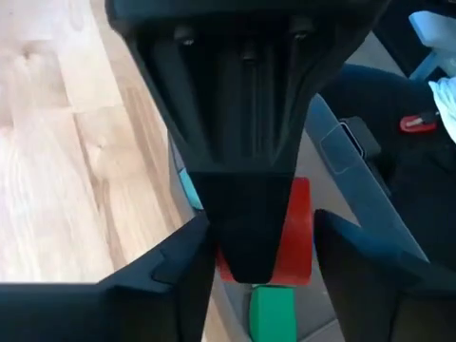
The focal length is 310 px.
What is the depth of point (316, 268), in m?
0.27
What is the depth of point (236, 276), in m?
0.10
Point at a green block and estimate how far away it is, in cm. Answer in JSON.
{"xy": [272, 317], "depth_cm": 22.2}
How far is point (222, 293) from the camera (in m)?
0.24
